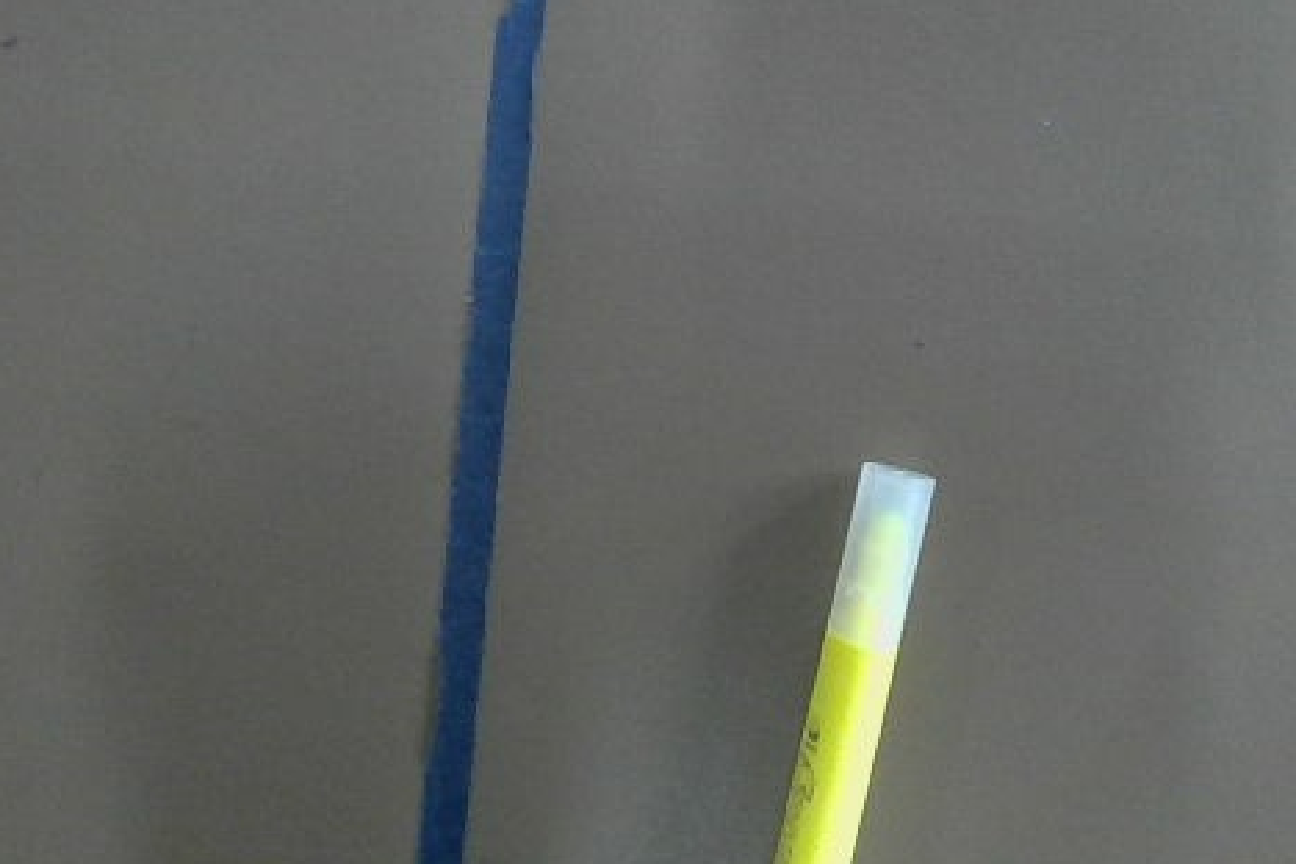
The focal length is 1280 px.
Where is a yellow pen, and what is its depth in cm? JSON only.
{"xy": [834, 765], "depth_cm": 26.6}
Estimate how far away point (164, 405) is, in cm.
27.5
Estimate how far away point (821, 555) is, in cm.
27.6
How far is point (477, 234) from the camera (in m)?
0.277
